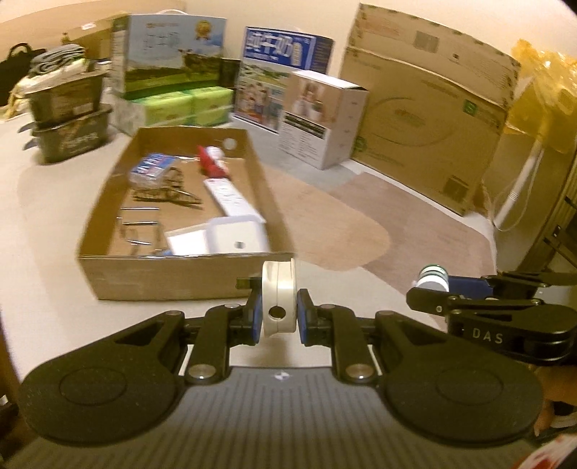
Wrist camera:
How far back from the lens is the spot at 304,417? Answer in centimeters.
4.6 cm

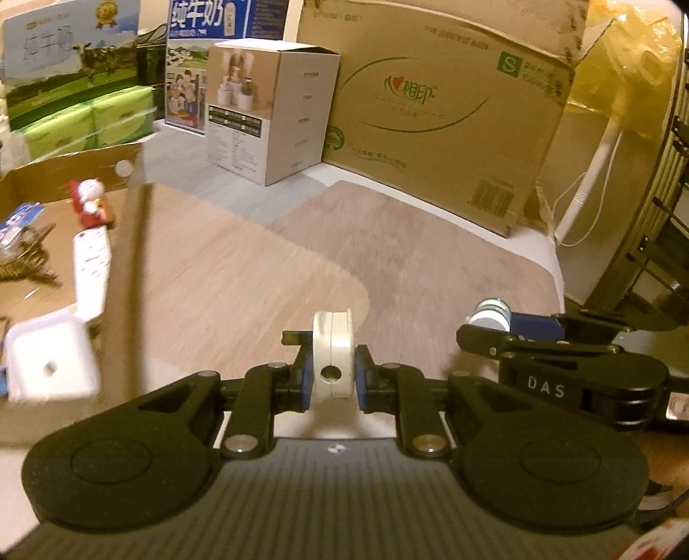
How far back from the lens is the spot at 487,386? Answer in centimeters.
8.3 cm

